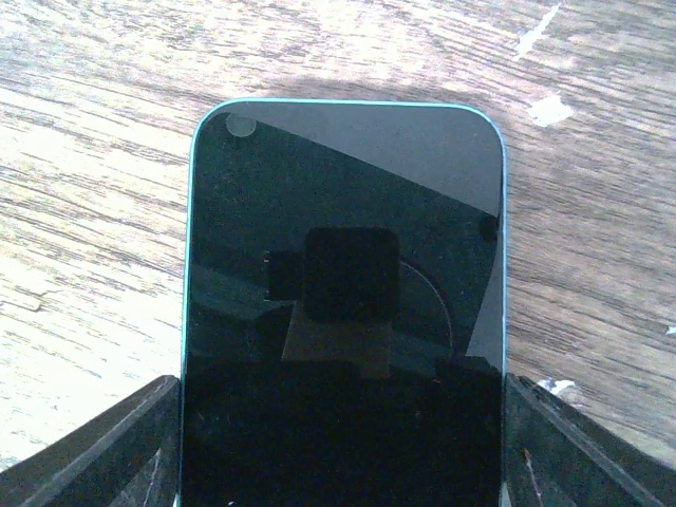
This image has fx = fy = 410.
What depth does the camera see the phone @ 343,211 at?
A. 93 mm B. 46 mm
A
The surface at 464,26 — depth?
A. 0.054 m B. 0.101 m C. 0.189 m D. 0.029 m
B
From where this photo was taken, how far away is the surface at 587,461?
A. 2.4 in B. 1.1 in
A
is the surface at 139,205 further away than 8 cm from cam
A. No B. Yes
B
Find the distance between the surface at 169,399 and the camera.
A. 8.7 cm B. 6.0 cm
A
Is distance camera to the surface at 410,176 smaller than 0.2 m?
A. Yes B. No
A
